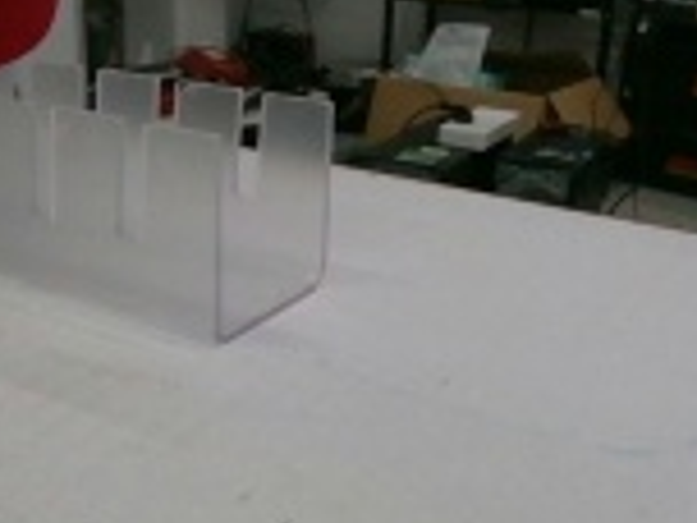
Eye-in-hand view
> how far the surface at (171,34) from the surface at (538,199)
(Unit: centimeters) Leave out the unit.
176.6
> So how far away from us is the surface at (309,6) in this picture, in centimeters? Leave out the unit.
367.4
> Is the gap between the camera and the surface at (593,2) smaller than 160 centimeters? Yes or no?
No.
